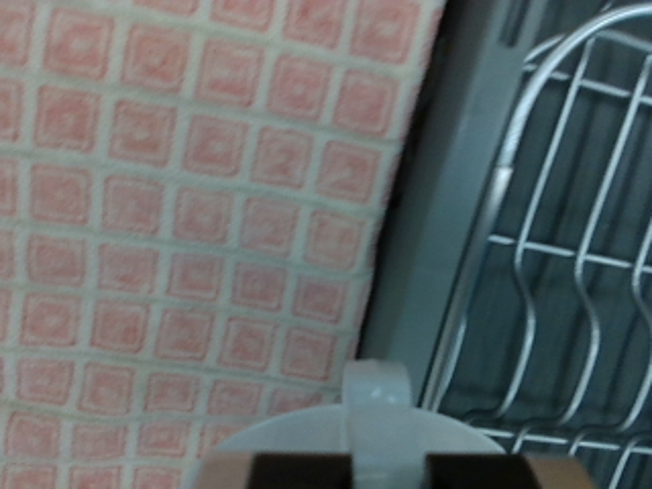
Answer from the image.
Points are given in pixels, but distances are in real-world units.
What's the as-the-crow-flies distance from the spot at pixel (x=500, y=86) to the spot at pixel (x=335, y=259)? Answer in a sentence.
They're about 77mm apart.
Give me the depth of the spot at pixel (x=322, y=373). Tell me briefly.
Close to 225mm.
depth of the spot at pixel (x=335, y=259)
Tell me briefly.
214mm from the camera.
